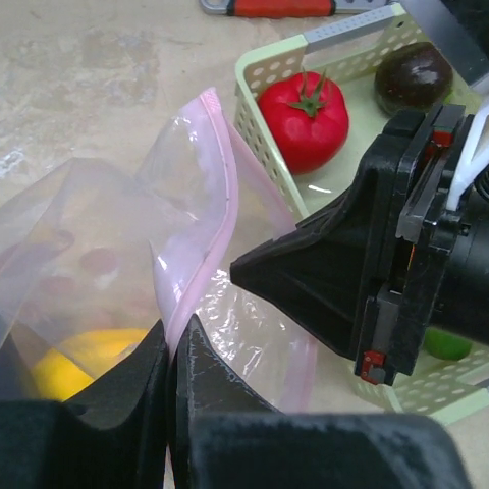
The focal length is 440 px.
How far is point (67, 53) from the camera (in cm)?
41.1
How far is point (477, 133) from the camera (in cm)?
12.6
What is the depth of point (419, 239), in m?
0.131
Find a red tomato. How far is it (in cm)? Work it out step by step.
Location: (306, 116)
Opposite edges: (290, 77), (327, 160)
Size in pixels = √((327 − 290)² + (160 − 77)²) = 91 px
True size ≈ 7.4 cm
Depth = focal length × true size ÷ size in pixels = 440 × 7.4 ÷ 91 = 35.8 cm
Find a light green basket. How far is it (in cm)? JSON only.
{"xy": [443, 392], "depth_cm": 30.3}
